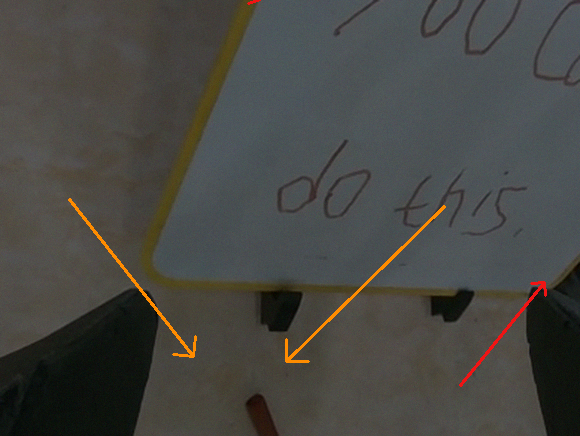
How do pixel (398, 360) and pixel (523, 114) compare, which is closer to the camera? Pixel (523, 114) sits closer.
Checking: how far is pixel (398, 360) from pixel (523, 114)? Just about 8.1 in.
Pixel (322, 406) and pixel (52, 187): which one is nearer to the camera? pixel (52, 187)
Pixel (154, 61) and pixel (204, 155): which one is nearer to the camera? Pixel (204, 155) is nearer the lens.
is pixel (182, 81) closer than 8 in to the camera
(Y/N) N.
